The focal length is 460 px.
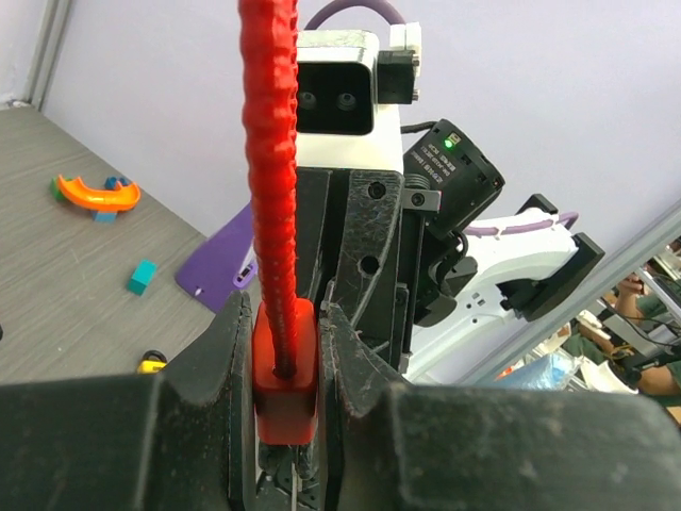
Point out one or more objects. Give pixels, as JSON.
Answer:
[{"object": "ribbed red cable", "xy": [268, 159]}]

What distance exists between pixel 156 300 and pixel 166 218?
0.21 meters

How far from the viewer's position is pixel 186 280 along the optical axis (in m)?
0.72

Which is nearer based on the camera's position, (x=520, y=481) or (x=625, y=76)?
(x=520, y=481)

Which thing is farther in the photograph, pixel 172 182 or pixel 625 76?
pixel 172 182

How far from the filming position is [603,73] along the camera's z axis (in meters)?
0.68

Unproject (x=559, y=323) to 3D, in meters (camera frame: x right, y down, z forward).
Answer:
(0.375, 0.117, 0.825)

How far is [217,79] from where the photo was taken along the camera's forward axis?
77.9cm

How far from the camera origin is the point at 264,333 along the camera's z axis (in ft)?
0.40

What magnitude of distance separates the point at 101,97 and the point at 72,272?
1.304 feet

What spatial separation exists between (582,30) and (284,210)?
743mm

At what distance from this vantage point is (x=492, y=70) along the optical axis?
2.295ft

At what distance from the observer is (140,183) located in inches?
34.91

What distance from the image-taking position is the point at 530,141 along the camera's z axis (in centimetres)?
72.8

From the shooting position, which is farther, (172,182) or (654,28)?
(172,182)

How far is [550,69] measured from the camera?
68.6 centimetres

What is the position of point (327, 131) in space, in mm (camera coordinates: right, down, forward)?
(-7, -59, 219)

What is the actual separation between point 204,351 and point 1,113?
0.92 meters
